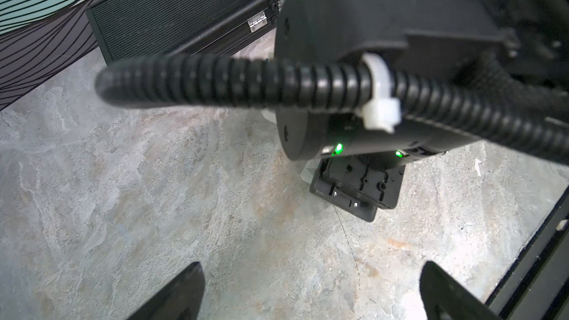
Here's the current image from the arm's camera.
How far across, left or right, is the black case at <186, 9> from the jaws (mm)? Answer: Maybe 202 millimetres left.
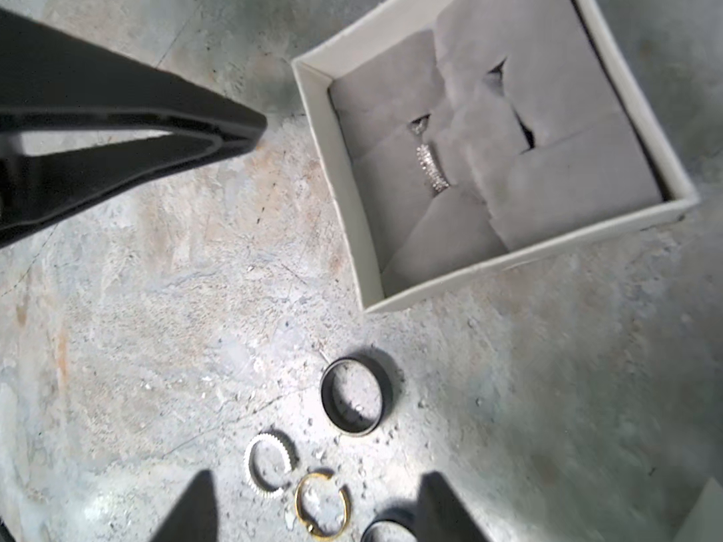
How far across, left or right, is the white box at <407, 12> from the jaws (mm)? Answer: Maybe 25 millimetres right.
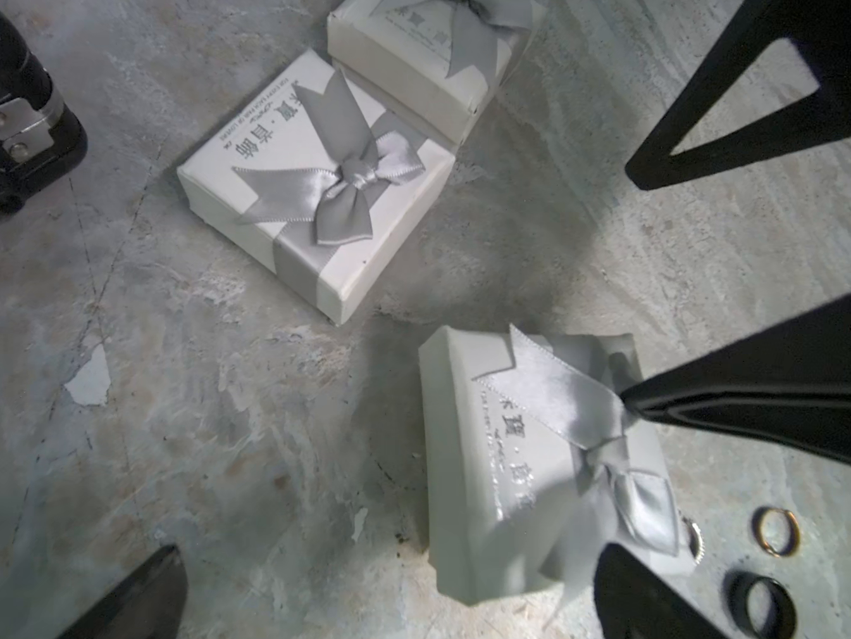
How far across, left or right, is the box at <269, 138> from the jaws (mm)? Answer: Maybe 44 millimetres left.
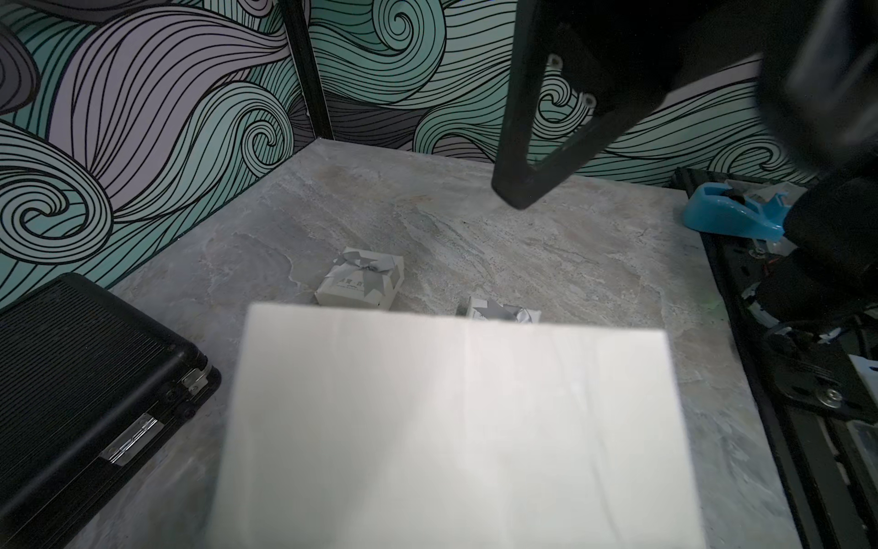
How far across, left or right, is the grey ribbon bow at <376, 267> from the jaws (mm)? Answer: Maybe 63 millimetres left.
